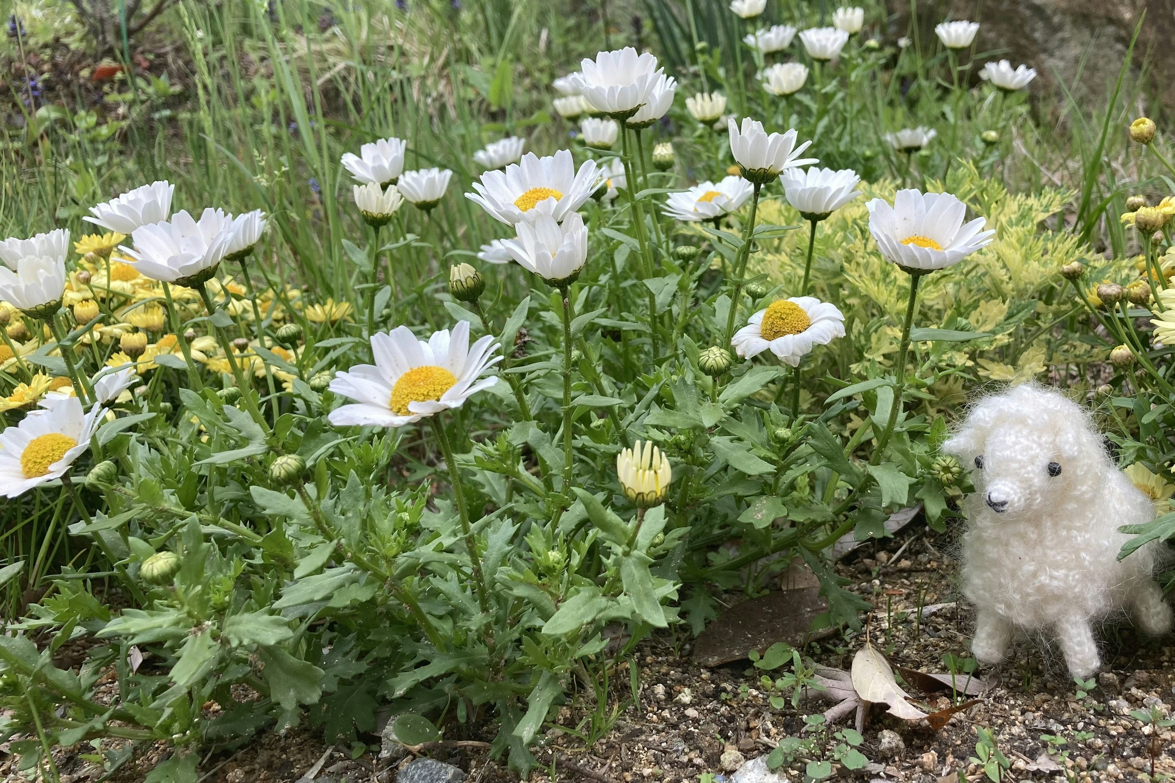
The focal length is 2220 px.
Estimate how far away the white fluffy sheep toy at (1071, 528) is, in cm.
53.6
